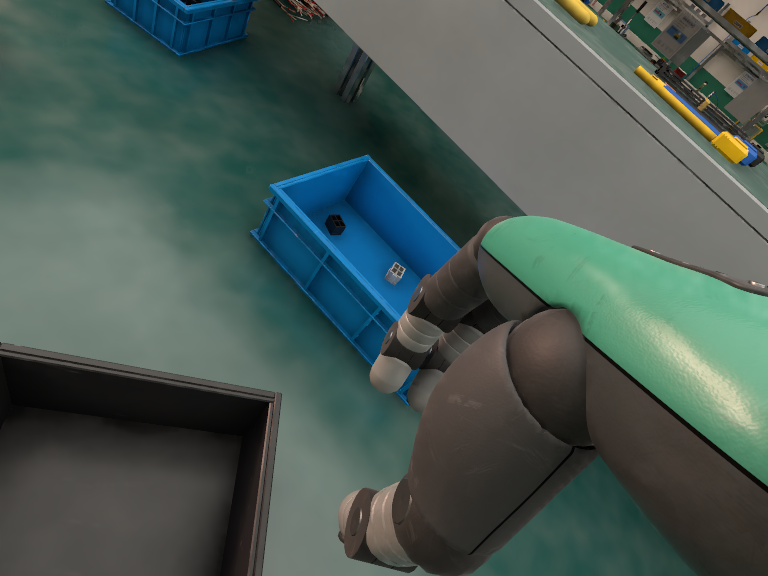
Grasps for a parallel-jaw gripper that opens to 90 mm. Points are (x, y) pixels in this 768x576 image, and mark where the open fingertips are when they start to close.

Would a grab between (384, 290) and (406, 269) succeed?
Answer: No

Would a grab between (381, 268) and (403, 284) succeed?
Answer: Yes

